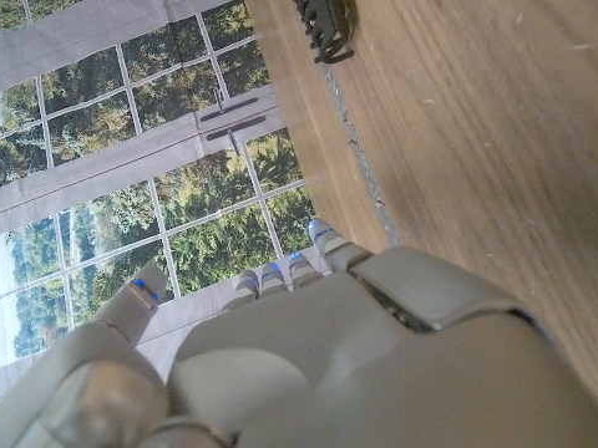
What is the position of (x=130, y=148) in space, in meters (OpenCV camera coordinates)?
(-0.349, -0.143, 0.533)

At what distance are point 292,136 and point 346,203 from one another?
239mm

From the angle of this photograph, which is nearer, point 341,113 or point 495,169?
point 495,169

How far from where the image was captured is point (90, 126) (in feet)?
1.774

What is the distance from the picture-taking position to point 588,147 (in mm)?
106

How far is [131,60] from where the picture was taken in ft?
1.917

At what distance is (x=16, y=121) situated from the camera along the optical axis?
533 millimetres

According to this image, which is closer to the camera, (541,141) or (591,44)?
(591,44)

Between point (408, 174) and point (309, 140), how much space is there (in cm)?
23.9

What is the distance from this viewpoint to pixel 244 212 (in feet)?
1.698

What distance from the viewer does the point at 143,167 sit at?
1.722 ft

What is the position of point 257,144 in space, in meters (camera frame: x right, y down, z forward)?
(-0.086, -0.144, 0.551)

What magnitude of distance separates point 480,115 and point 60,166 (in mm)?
688

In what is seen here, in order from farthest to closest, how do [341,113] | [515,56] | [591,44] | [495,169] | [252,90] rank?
[252,90], [341,113], [495,169], [515,56], [591,44]

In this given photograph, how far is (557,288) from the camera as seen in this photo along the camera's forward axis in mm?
130

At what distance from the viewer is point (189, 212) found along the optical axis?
509 millimetres

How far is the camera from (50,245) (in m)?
0.469

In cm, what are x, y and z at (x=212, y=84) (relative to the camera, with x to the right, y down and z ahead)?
(-18.7, -27.4, 57.8)

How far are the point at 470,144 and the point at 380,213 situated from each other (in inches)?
4.68

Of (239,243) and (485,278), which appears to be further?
(239,243)

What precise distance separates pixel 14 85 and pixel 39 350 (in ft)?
1.810

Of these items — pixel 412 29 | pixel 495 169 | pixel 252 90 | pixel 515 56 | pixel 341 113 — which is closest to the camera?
pixel 515 56

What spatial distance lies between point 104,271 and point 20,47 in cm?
56.9
